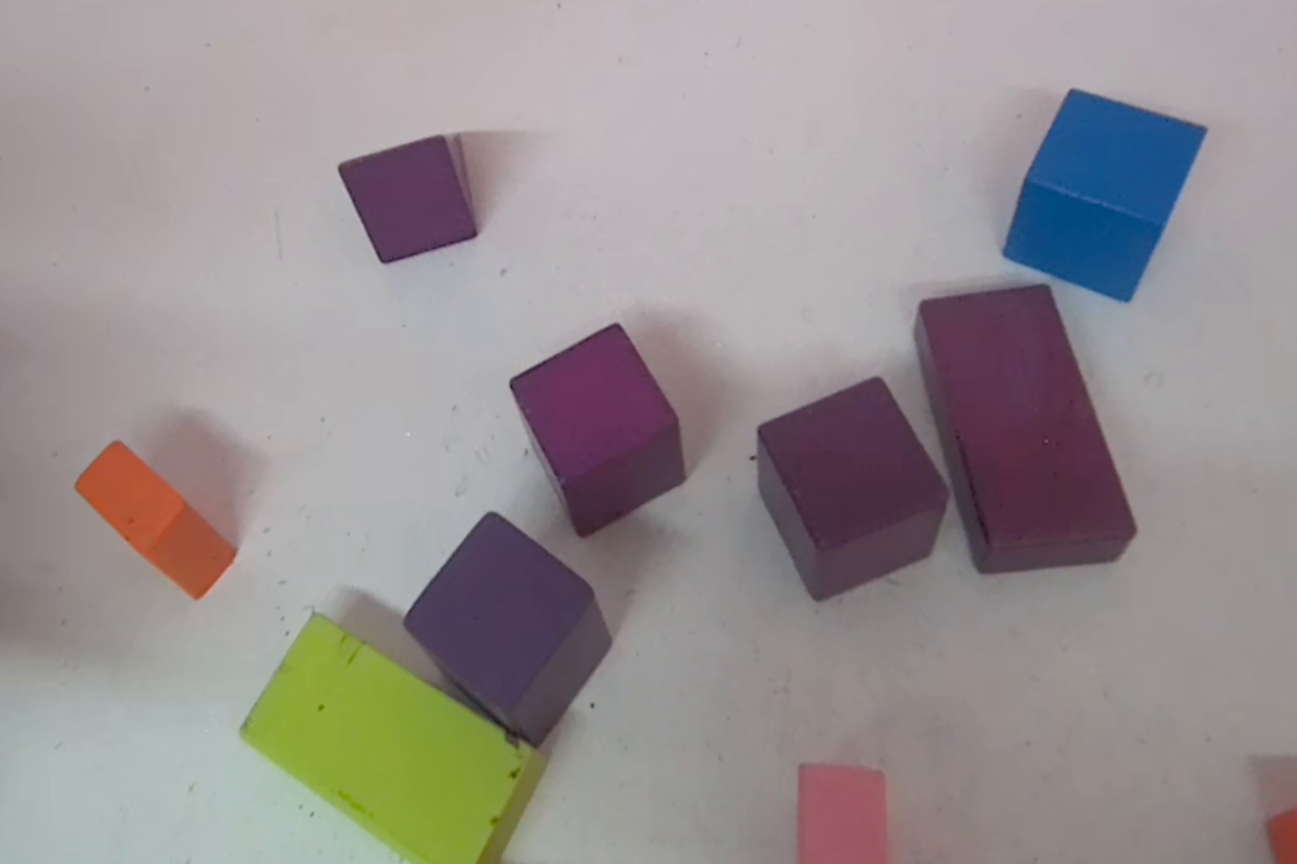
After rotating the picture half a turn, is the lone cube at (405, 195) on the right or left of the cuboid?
right
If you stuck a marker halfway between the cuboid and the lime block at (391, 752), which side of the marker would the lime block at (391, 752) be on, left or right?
left
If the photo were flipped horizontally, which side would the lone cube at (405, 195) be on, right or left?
right
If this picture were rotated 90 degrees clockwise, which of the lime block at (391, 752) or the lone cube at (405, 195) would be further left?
the lime block
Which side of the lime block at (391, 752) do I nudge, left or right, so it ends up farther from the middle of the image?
right
